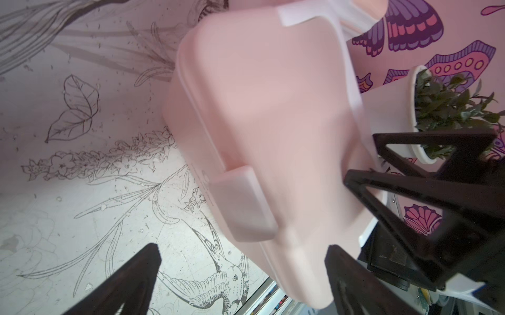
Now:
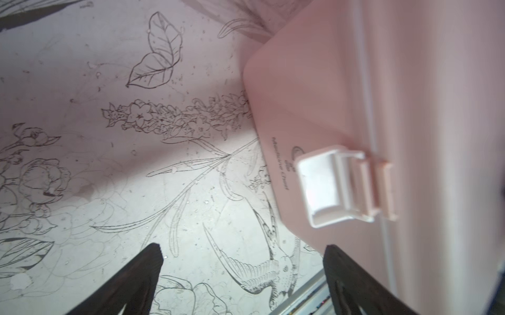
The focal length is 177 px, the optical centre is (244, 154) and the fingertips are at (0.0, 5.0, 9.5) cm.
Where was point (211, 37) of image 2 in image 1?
[128, 87]
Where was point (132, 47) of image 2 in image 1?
[48, 108]
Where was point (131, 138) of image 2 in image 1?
[54, 186]
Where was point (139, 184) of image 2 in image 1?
[68, 226]
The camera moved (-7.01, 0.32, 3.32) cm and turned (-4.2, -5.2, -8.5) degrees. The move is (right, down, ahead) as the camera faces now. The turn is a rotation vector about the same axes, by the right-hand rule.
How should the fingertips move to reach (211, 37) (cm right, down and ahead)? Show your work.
In image 1: (128, 87)
Lens distortion: small
Corrected for the turn = (128, 87) rotated by (4.2, 5.2, 8.5) degrees = (158, 60)
Disparity in x = 158 − 211 = -53 px
Pixels from centre = 158 − 244 = -86 px
Depth = (focal length × move right − pixels from centre × move ahead) ÷ disparity = (177 × (-7.01) − (-86) × 3.32) ÷ (-53) = (-1240.77 − (-285.52)) ÷ (-53) = -955.25 ÷ (-53) = 18.0 cm
Right of the camera ≈ -3.3 cm
Down from the camera ≈ -11.2 cm
Offset = (right, down, depth) − fingertips = (-3.3, -11.2, 18.0) − (0.0, 5.0, 9.5) = (-3.3, -16.2, 8.5) cm
Between the fingers? no
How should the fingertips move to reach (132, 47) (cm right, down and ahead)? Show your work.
In image 1: (48, 108)
Lens distortion: small
Corrected for the turn = (48, 108) rotated by (4.2, 5.2, 8.5) degrees = (85, 73)
Disparity in x = 85 − 132 = -47 px
Pixels from centre = 85 − 244 = -159 px
Depth = (focal length × move right − pixels from centre × move ahead) ÷ disparity = (177 × (-7.01) − (-159) × 3.32) ÷ (-47) = (-1240.77 − (-527.88)) ÷ (-47) = -712.89 ÷ (-47) = 15.2 cm
Right of the camera ≈ -9.6 cm
Down from the camera ≈ -8.7 cm
Offset = (right, down, depth) − fingertips = (-9.6, -8.7, 15.2) − (0.0, 5.0, 9.5) = (-9.6, -13.7, 5.7) cm
Between the fingers? no
